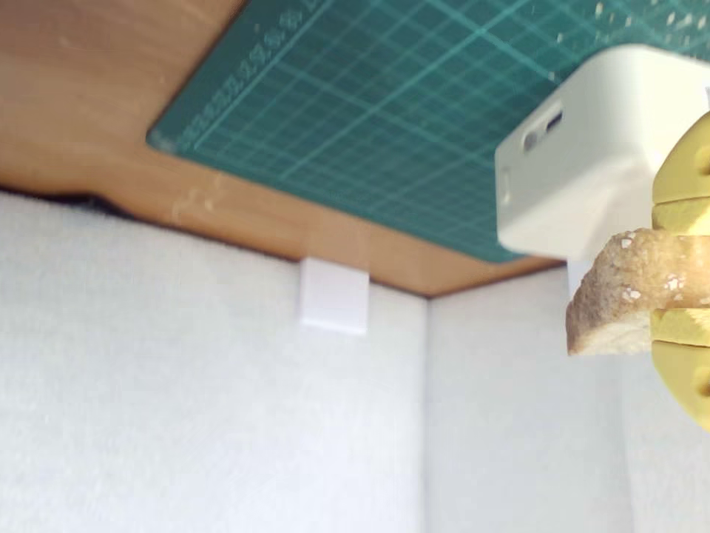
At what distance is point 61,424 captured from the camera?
15.24 inches

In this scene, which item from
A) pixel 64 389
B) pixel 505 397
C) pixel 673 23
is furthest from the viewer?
pixel 505 397

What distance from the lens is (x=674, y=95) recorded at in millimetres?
237

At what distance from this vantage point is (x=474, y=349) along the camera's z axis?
1.820 ft

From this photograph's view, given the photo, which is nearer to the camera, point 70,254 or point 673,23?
point 673,23

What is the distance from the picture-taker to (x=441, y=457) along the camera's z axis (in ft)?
1.806

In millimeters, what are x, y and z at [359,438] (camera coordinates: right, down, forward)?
(5, 164, 521)

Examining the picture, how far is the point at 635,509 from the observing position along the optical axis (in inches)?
15.72

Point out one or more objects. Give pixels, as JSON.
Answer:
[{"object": "bread", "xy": [666, 285]}]

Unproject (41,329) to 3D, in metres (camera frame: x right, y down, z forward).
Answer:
(-0.224, 0.045, 0.395)

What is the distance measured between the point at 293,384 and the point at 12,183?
0.273 meters

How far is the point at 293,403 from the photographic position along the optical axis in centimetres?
49.0

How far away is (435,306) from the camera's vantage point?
0.614m

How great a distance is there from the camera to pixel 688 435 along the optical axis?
38.3cm

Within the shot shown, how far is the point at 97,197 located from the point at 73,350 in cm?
11.6

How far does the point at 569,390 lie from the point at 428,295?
0.193 m

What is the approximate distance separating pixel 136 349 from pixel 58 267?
82 millimetres

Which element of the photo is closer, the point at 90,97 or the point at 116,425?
the point at 90,97
